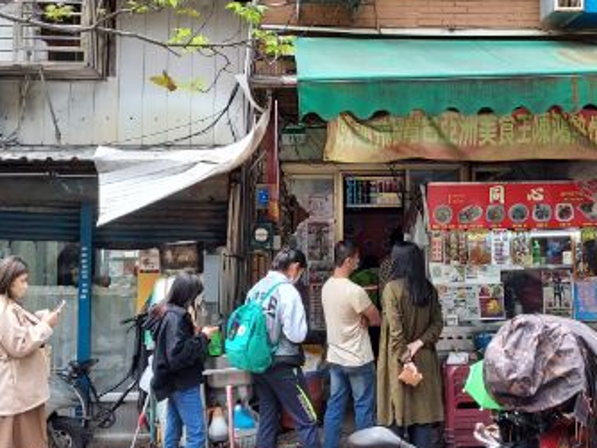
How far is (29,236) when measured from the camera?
28.7 feet

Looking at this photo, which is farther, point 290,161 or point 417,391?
point 290,161

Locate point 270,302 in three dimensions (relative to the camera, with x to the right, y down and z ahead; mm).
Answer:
(-218, 624, 6346)

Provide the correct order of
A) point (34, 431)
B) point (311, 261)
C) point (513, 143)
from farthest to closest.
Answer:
point (311, 261) → point (513, 143) → point (34, 431)

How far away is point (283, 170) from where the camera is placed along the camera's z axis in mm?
8756

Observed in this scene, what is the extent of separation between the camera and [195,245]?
801 cm

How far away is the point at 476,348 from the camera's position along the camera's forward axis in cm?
771

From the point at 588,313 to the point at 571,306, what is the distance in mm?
194

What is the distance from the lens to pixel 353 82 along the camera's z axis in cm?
600

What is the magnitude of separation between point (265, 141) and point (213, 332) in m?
1.98

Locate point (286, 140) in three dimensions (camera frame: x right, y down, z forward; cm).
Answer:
(-13, -95, 872)

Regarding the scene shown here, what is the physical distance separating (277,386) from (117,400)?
2796 millimetres

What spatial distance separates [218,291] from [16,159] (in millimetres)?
2475

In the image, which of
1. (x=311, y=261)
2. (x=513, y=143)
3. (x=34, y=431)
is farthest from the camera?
(x=311, y=261)

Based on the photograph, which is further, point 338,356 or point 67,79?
point 67,79

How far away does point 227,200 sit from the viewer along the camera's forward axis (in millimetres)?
8542

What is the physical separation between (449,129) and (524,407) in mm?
5129

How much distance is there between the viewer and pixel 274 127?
25.3ft

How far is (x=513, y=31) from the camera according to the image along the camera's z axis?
809cm

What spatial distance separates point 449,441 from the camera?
7239 mm

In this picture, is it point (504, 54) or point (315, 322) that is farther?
point (315, 322)

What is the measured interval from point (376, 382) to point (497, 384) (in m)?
4.65

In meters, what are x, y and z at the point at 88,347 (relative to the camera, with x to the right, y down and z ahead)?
(-2.26, 1.31, 8.64)
